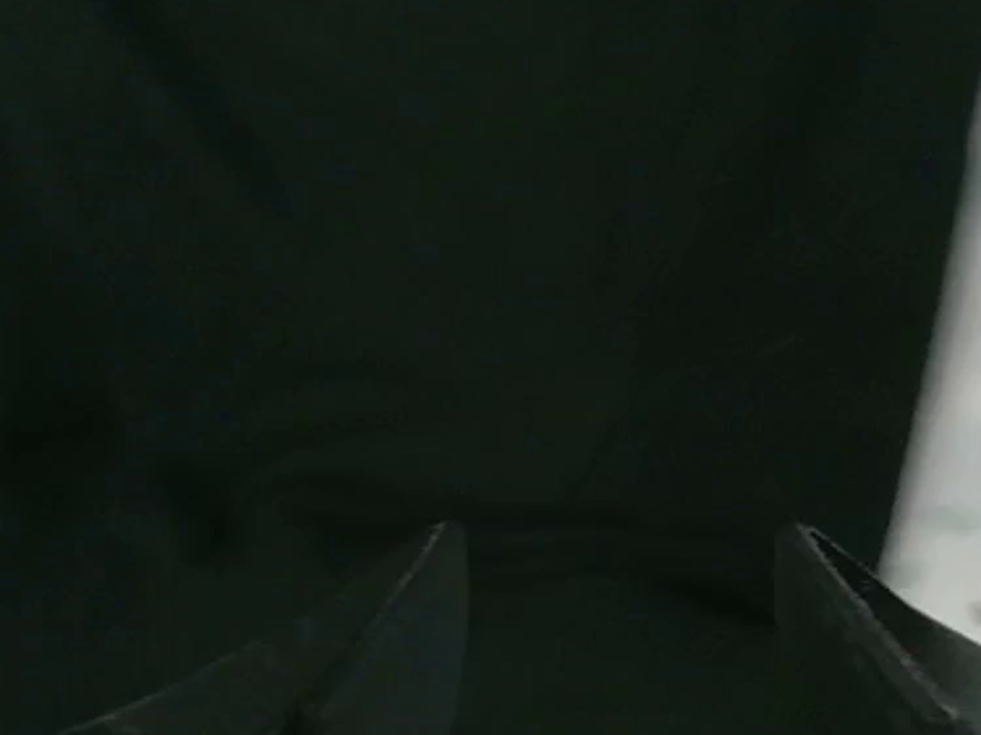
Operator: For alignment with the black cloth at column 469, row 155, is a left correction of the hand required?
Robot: yes
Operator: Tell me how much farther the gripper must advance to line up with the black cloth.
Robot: 4.0 in
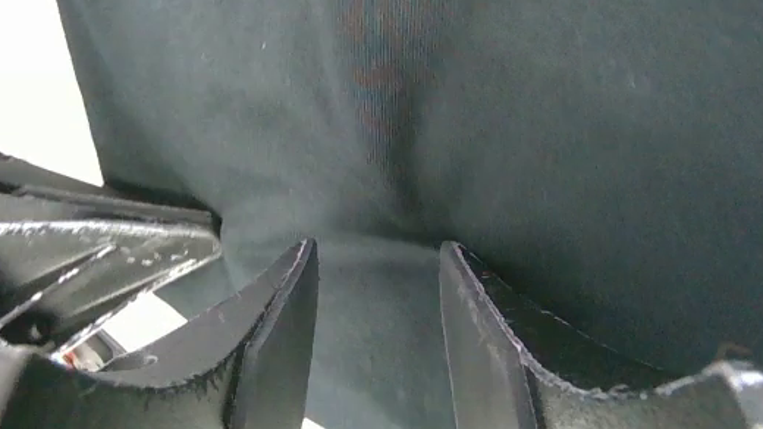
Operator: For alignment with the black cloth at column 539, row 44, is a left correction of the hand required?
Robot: no
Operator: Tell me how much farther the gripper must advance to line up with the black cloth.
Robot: 0.3 in
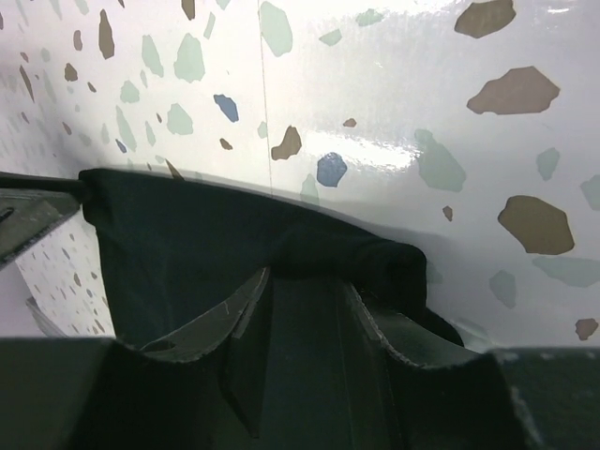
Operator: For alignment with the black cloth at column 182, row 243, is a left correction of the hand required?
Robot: yes
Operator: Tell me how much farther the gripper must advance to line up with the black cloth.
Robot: 1.7 in
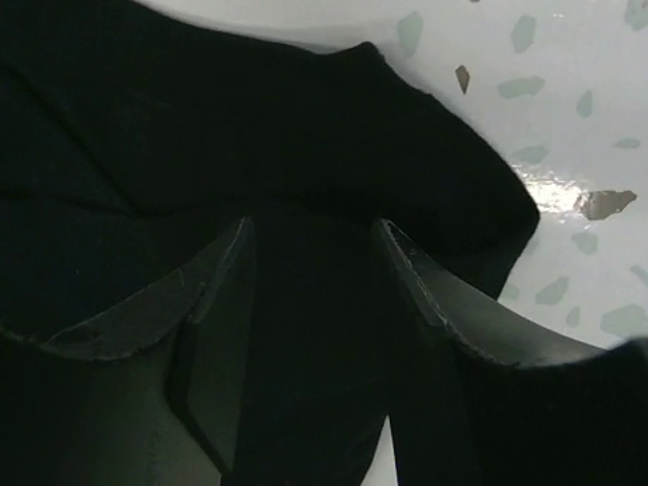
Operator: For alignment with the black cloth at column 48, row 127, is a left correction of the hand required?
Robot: yes
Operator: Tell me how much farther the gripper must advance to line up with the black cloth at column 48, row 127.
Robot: 2.1 in
